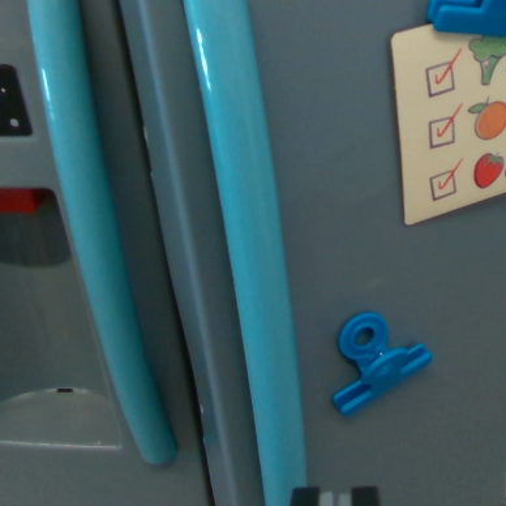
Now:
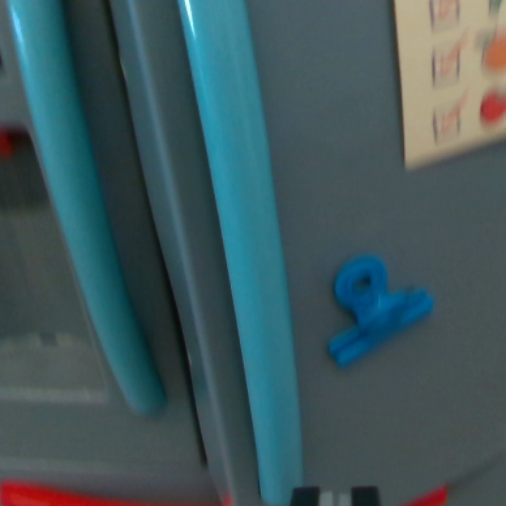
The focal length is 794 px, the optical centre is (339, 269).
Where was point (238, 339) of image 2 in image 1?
[247, 388]
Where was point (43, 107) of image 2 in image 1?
[70, 172]
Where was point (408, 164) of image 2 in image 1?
[408, 223]
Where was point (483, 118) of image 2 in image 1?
[476, 181]
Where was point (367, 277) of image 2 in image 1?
[369, 331]
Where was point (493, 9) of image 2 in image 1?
[485, 83]
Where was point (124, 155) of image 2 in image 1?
[143, 216]
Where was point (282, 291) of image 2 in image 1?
[289, 342]
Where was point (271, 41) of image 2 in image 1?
[281, 113]
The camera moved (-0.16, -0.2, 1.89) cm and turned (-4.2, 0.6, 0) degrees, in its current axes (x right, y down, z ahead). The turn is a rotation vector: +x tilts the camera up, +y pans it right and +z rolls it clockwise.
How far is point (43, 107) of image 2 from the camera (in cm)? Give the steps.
Match in image 1: (70, 172)
Lens distortion: small
Without the rotation = (70, 172) rotated by (4.2, -0.6, 0) degrees = (57, 112)
Shift in x = 57 - 43 = 14 px
Pixels from centre = 57 - 339 = -282 px
Depth = (focal length · move right - pixels from centre · move ahead) / shift = (794 · (-0.16) - (-282) · 1.89) / 14 = (-127.04 - (-532.98)) / 14 = 405.94 / 14 = 29.0 cm
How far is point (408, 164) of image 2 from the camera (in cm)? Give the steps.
Match in image 1: (408, 223)
Lens distortion: small
Without the rotation = (408, 223) rotated by (4.2, -0.6, 0) degrees = (400, 164)
Shift in x = 400 - 408 = -8 px, too small to triangulate
Depth ≈ 29.0 cm
